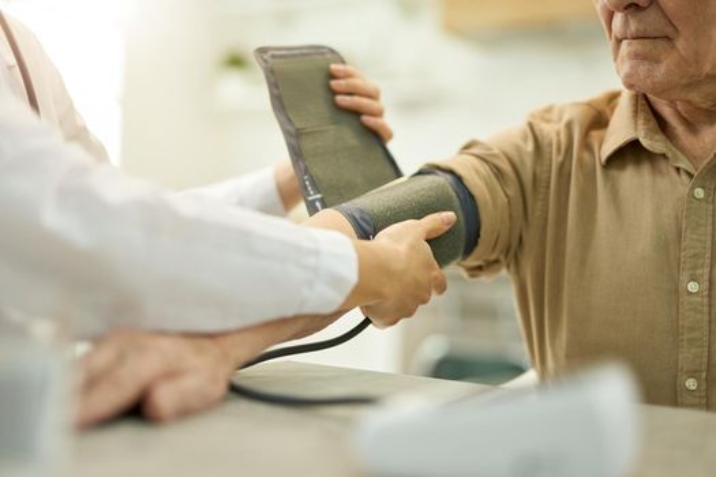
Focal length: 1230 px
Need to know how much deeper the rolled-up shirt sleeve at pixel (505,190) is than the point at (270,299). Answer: 0.42m.
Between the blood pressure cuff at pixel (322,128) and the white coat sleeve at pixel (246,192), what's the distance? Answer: 0.17m.
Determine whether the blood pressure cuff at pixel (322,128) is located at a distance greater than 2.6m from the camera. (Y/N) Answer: N.
